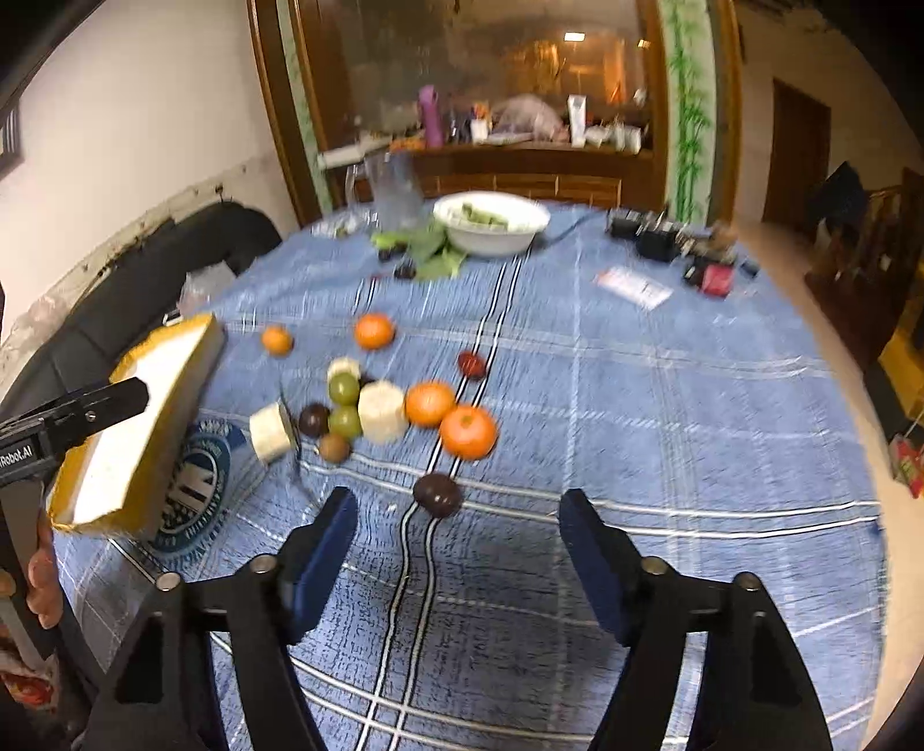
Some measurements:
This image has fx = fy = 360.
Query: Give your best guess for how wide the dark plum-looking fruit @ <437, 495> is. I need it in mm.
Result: It's about 29 millimeters across.
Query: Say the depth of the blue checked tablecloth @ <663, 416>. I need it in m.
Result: That's 0.230 meters.
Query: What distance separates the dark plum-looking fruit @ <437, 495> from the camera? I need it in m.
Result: The dark plum-looking fruit @ <437, 495> sits about 0.197 meters away.
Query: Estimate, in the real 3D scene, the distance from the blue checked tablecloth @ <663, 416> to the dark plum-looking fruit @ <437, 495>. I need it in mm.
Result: They're about 172 millimeters apart.
